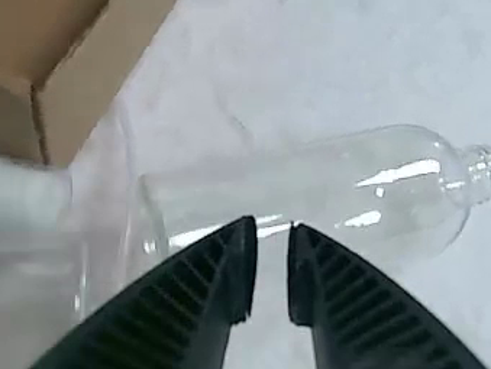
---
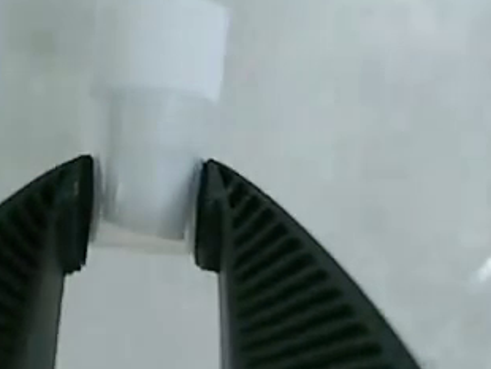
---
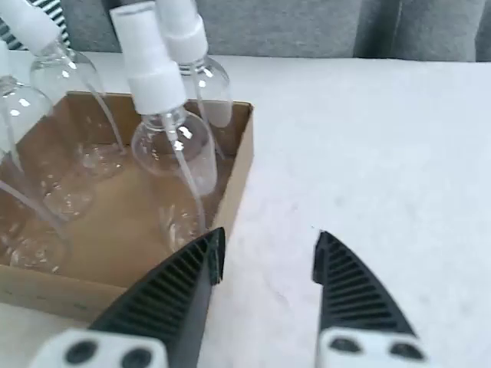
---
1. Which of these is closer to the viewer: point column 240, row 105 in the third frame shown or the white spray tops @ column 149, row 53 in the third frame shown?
white spray tops @ column 149, row 53 in the third frame shown
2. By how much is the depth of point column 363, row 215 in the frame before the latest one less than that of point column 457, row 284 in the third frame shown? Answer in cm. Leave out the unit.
4.9
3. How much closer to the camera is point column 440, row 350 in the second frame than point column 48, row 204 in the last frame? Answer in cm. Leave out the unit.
9.2
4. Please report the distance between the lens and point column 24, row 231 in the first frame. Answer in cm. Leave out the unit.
19.4
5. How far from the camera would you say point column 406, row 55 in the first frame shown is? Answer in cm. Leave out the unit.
26.0
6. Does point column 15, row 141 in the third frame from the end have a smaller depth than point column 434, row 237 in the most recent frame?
yes
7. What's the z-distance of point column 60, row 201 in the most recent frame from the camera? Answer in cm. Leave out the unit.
25.9
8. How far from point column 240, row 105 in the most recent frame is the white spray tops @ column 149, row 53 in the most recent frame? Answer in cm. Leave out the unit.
10.7
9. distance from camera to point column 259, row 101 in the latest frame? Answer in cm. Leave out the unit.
34.0
